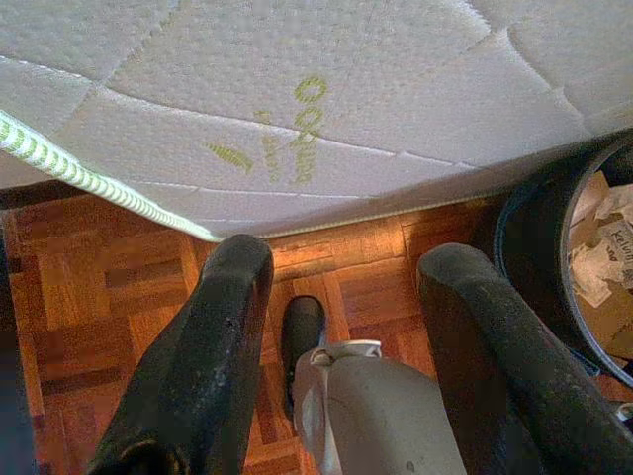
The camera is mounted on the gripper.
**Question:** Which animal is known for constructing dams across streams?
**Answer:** The beaver is known for constructing dams across streams.

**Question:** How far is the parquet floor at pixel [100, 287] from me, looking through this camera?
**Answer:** 63.7cm

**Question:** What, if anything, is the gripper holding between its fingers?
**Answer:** Nothing; the gripper is open.

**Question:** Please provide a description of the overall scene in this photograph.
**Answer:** The view looks down past two dark gripper fingers towards a wooden parquet floor. A white quilted mattress with green lettering fills the upper part of the view, and a dark round bin containing crumpled paper and cardboard stands on the right. A dark shoe is visible on the floor between the fingers.

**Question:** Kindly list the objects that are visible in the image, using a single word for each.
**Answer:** Mattress, floor, bin, paper, shoe, gripper

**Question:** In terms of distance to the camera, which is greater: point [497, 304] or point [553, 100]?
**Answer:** Point [553, 100]

